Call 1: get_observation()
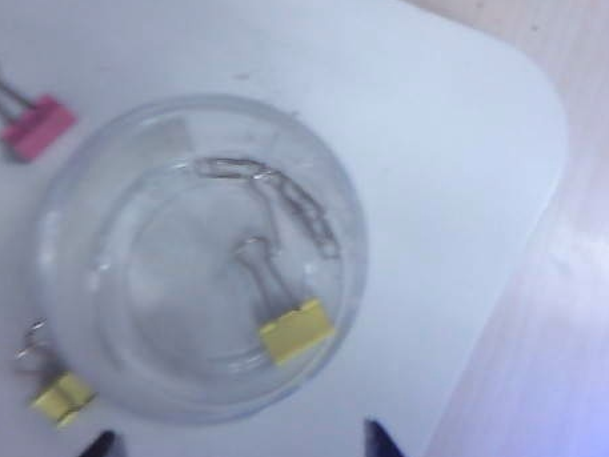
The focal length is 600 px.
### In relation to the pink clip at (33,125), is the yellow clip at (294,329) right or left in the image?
Right.

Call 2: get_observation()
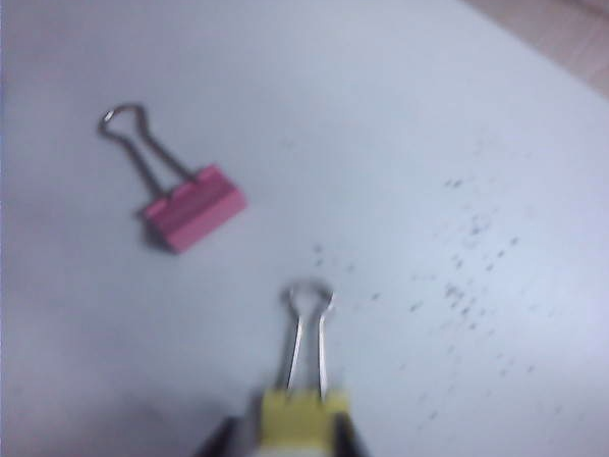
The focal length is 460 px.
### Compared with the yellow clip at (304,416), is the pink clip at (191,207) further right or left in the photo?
Left.

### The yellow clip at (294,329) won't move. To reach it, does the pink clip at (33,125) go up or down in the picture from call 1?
Down.

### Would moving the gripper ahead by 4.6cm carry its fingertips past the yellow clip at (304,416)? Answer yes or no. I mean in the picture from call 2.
Yes.

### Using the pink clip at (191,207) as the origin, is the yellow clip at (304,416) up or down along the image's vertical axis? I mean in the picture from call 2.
Down.

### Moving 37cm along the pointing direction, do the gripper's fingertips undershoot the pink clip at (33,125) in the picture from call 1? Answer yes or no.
No.

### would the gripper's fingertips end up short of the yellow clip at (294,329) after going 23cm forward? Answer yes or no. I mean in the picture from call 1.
No.

